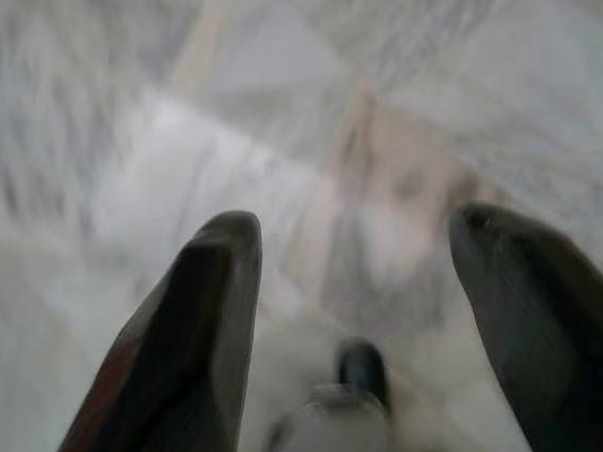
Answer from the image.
1. Let me check the distance from the spot at <241, 145> to the spot at <395, 202>. Report lengths in cm. Reply in plain English.
Approximately 26.5 centimeters.
2. Give the depth of the spot at <272, 125> relative to the camera. Report lengths in cm. Reply in plain English.
The camera is 70.7 centimeters from the spot at <272, 125>.
3. Now find how far the spot at <157, 213> is from the spot at <139, 89>. Report lengths in cm. Reply in plain English.
My estimate is 23.6 centimeters.
4. how far apart the spot at <213, 148> and the spot at <272, 125>
Report lengths in cm. Reply in plain English.
It's about 10.6 centimeters.
5. What's the depth to the spot at <395, 202>? Report lengths in cm. Reply in plain English.
I'd estimate 66.1 centimeters.
6. Which is closest to the camera between the spot at <585, 274> and the spot at <213, 148>? Reply in plain English.
I'd say the spot at <585, 274>.
